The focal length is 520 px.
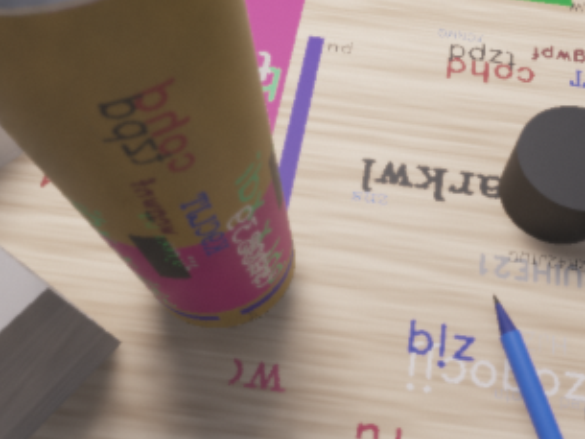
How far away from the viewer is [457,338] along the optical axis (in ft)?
0.587

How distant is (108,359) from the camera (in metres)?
0.189

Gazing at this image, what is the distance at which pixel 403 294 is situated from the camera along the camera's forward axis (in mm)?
190

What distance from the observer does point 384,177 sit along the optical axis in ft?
0.712

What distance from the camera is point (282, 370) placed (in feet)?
0.589

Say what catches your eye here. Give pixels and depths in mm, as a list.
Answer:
- can (94, 45): 85 mm
- cap (568, 173): 181 mm
